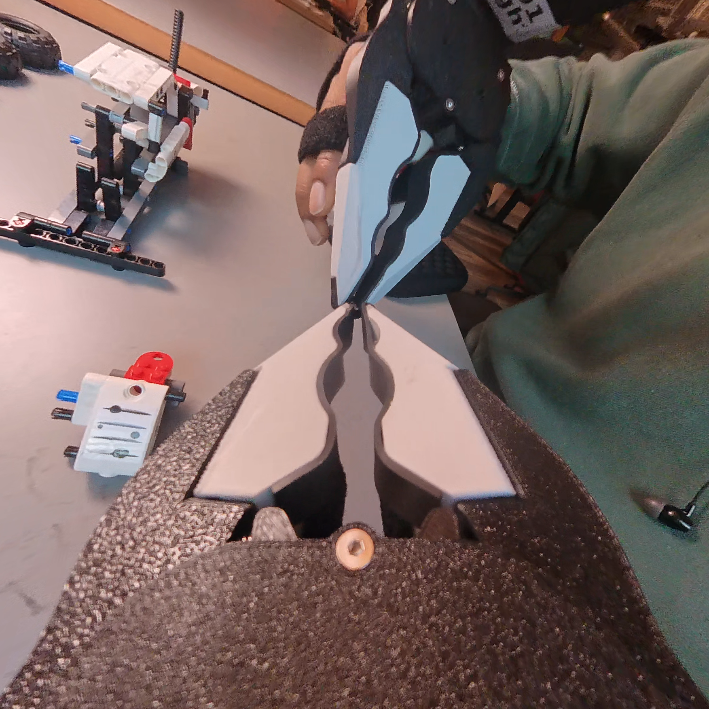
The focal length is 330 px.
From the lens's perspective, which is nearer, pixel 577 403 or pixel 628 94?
pixel 577 403

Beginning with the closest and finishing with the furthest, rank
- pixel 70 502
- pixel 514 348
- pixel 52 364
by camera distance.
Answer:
pixel 70 502, pixel 52 364, pixel 514 348

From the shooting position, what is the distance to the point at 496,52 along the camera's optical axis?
15.9cm

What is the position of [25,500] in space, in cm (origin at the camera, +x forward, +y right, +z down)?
(13.8, -13.2, 5.8)

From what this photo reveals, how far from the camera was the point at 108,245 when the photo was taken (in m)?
0.215

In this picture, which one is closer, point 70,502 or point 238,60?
point 70,502

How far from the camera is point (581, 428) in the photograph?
20.8cm

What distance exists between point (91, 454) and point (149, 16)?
2.109ft

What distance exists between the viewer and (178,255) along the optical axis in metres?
0.252

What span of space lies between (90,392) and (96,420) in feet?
0.042

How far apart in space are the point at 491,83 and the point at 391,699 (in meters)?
0.230

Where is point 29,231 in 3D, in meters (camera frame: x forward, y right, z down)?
(0.200, -0.195, -0.075)

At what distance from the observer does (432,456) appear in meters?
0.072

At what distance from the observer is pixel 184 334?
0.213 m

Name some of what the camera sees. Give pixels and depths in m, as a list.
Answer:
- grey table (236,190): 0.340 m

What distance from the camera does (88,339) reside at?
0.187 metres

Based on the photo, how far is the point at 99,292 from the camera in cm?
20.7

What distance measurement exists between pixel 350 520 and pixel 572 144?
15.78 inches
